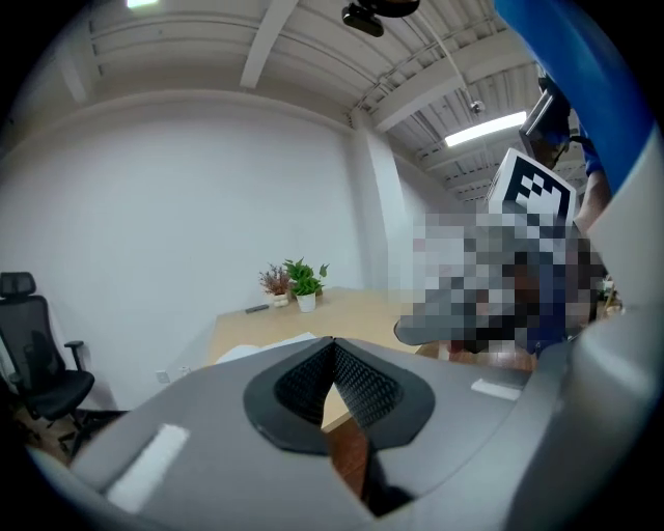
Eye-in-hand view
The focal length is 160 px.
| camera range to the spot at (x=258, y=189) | 111.6 centimeters. |
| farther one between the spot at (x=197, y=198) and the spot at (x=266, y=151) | The spot at (x=266, y=151). |
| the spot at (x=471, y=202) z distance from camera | 421.0 centimeters. |
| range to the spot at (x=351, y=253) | 161.0 centimeters. |
